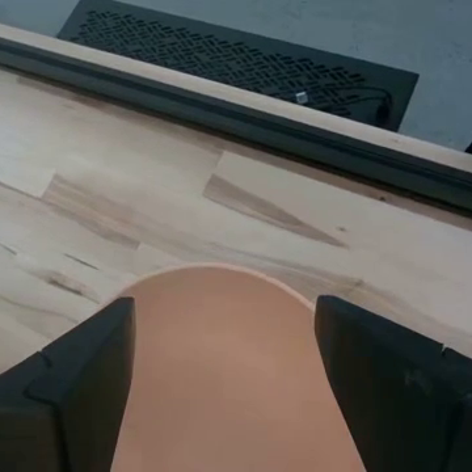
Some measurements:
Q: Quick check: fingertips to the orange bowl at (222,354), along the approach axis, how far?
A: Roughly 11.6 centimeters.
